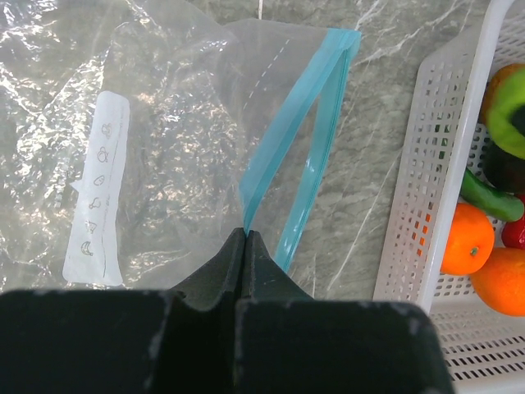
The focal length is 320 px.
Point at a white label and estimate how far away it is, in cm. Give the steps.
Pixel: (92, 263)
Edges: (91, 283), (100, 94)
Size in pixels = sqrt((100 - 91)^2 + (283 - 94)^2) = 189 px
Actual size: about 15.9 cm
Depth = focal length * actual size / size in pixels = 320 * 15.9 / 189 = 26.9 cm
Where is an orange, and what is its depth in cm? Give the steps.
Pixel: (471, 237)
Edges: (462, 274), (479, 209)
Size in pixels = sqrt((479 - 462)^2 + (274 - 209)^2) = 67 px
Actual size: about 6.7 cm
Depth = focal length * actual size / size in pixels = 320 * 6.7 / 67 = 32.0 cm
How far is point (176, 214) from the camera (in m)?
0.28
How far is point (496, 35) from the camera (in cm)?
20.8
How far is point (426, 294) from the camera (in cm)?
24.8
